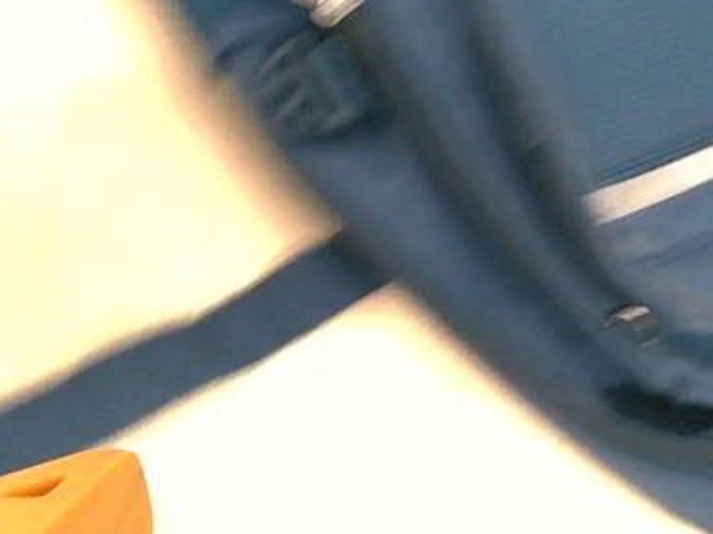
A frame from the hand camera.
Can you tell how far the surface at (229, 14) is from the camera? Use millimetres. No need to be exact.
230
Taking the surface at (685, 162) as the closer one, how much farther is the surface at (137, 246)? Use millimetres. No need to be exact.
35
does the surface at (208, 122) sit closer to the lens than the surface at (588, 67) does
no
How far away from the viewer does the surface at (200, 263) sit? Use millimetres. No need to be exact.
247
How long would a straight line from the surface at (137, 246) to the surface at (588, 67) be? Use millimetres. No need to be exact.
151
